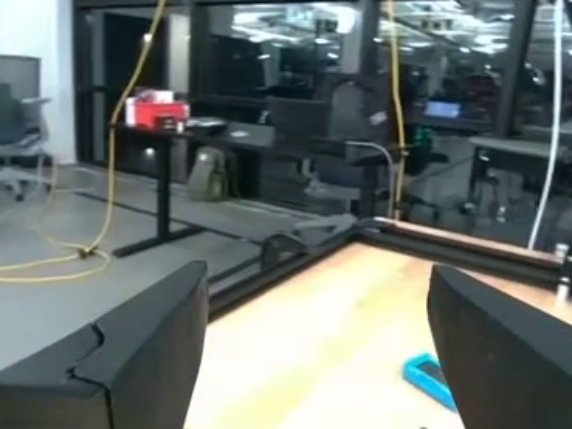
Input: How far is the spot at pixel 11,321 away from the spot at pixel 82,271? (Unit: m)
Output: about 0.572 m
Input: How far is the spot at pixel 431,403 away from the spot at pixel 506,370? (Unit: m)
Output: about 0.395 m
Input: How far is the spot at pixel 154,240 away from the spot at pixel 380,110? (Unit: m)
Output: about 1.666 m
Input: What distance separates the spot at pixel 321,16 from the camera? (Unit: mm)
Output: about 3753 mm
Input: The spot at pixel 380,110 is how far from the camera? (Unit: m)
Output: about 3.213 m
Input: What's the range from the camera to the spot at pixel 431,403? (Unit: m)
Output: about 0.437 m
